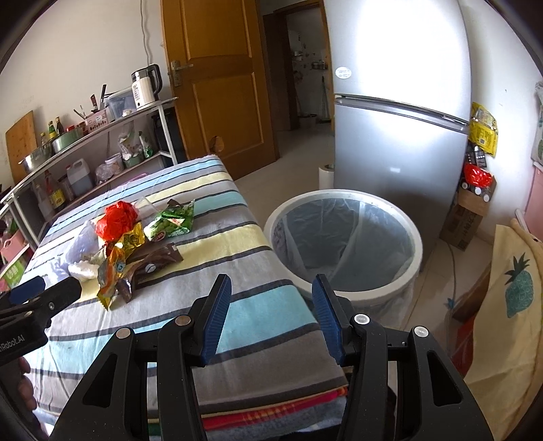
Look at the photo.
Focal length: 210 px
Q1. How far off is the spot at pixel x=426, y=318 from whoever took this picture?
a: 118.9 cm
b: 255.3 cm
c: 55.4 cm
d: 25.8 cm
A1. c: 55.4 cm

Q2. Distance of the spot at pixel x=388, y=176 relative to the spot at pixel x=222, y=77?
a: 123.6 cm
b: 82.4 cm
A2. a: 123.6 cm

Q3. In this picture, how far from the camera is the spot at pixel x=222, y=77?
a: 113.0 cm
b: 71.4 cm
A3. a: 113.0 cm

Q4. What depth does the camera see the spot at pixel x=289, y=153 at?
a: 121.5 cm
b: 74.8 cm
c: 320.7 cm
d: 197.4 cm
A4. d: 197.4 cm

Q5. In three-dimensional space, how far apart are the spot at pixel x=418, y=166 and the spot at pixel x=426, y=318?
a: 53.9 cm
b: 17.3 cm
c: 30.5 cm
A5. a: 53.9 cm

